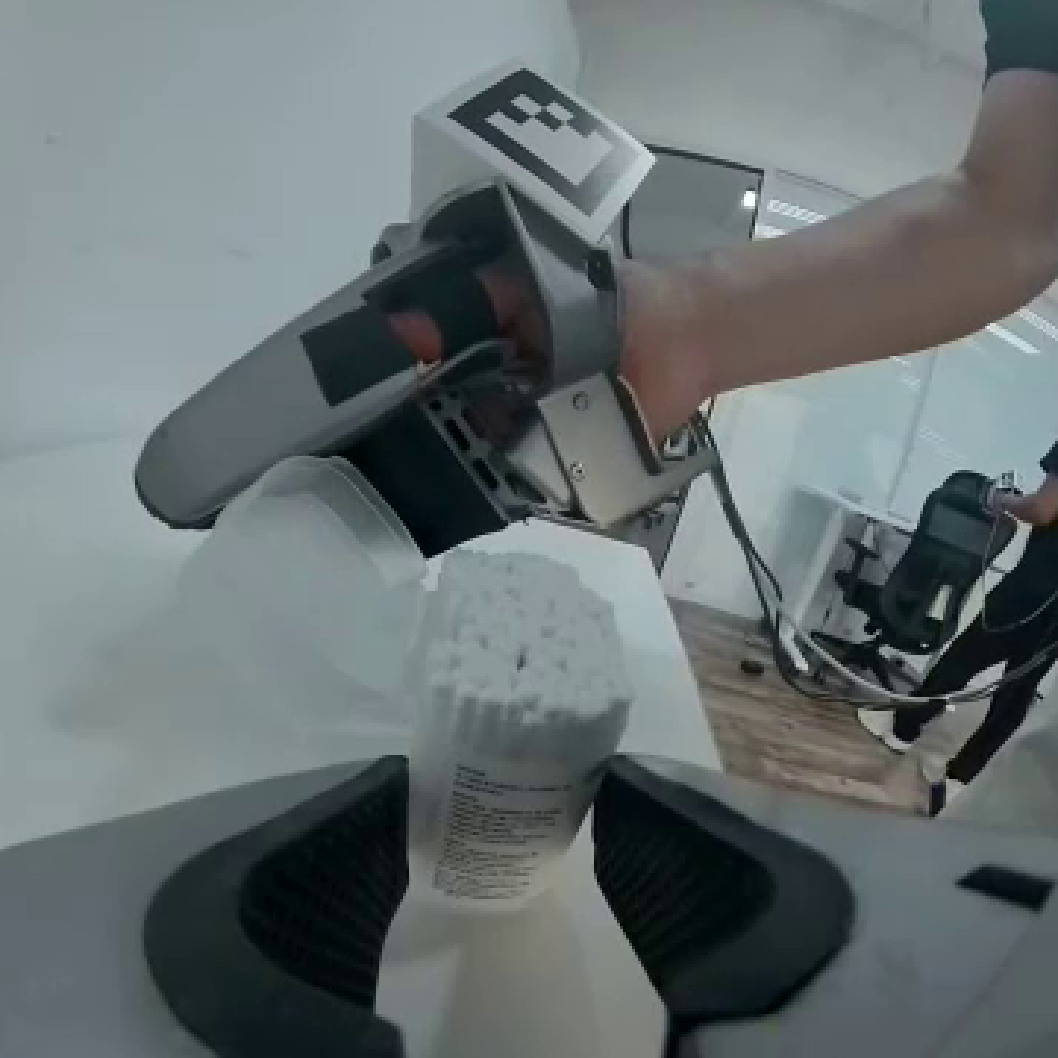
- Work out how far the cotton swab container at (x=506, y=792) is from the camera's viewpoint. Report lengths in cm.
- In this image, the depth of the cotton swab container at (x=506, y=792) is roughly 7.6 centimetres.
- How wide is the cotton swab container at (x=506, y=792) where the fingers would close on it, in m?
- Edge to edge, the cotton swab container at (x=506, y=792) spans 0.039 metres.
